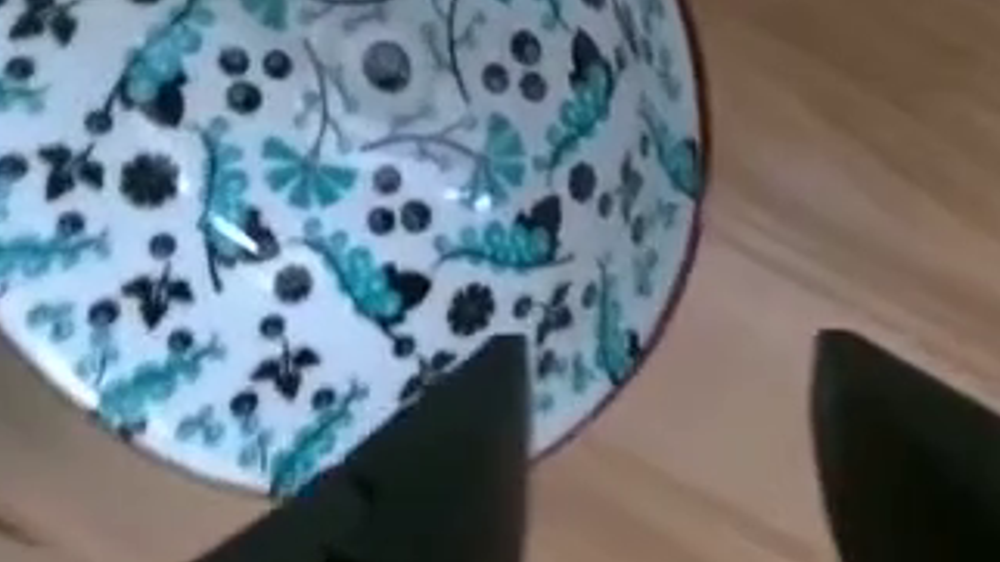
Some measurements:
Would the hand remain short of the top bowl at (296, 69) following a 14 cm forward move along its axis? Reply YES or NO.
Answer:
NO
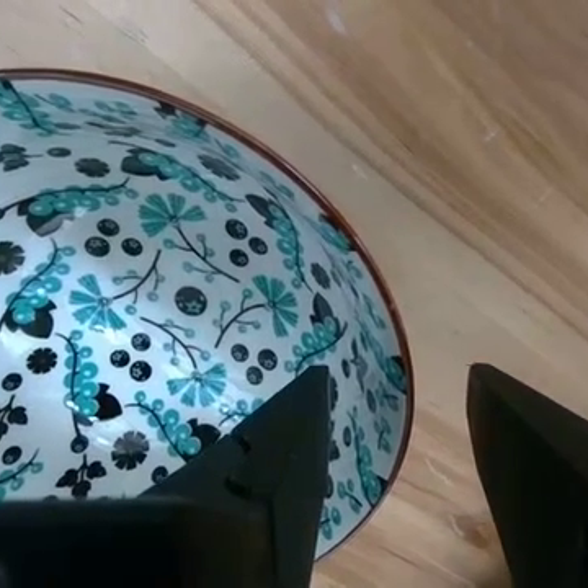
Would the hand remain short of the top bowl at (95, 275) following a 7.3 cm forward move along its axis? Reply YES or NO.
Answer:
NO
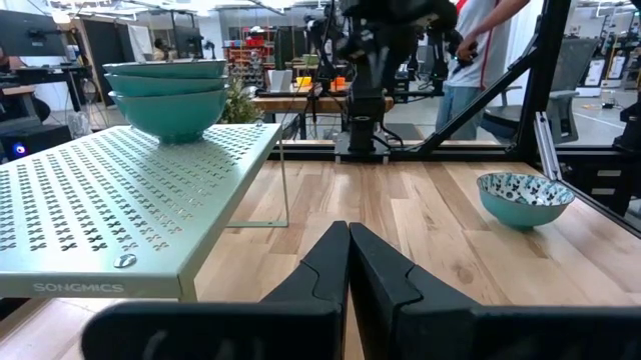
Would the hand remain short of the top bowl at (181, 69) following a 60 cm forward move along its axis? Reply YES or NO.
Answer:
NO
